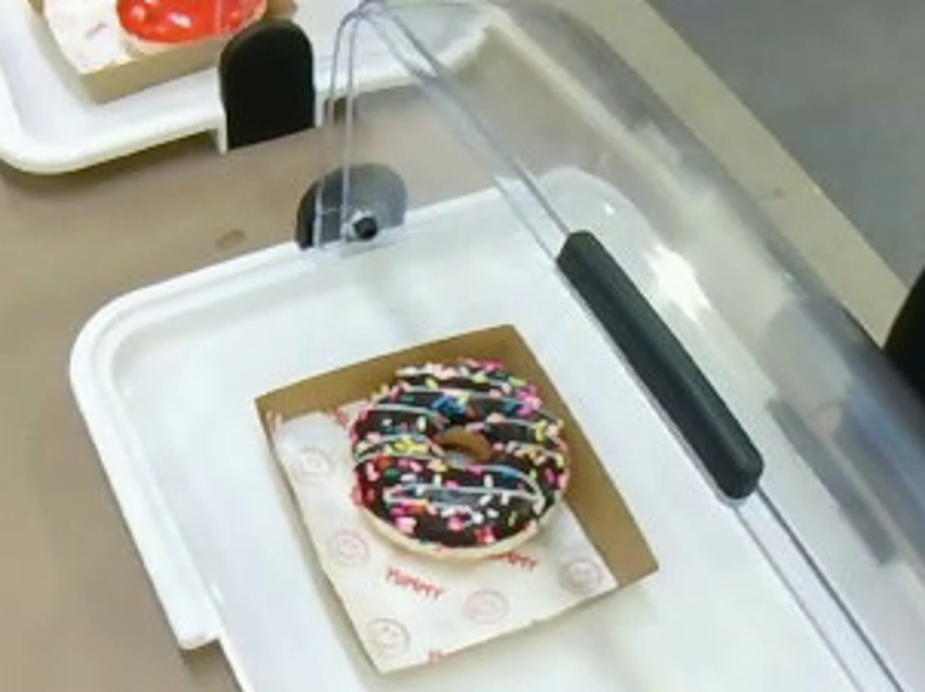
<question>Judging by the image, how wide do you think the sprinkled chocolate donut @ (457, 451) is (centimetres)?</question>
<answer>9.1</answer>
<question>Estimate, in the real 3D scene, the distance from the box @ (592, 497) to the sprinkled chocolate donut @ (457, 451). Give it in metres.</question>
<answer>0.062</answer>
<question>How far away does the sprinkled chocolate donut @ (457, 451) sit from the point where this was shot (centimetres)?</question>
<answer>46.7</answer>
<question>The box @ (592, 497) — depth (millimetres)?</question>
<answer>476</answer>
